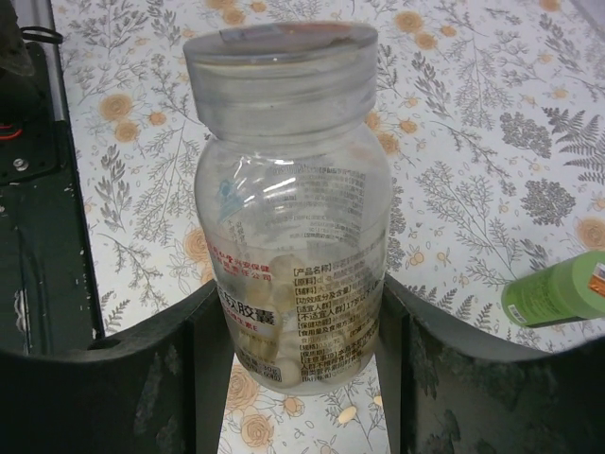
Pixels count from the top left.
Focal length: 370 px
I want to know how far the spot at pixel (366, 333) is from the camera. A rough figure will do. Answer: ~110 mm
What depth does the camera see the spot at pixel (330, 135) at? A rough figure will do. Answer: ~71 mm
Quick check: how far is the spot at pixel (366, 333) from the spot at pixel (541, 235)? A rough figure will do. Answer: ~380 mm
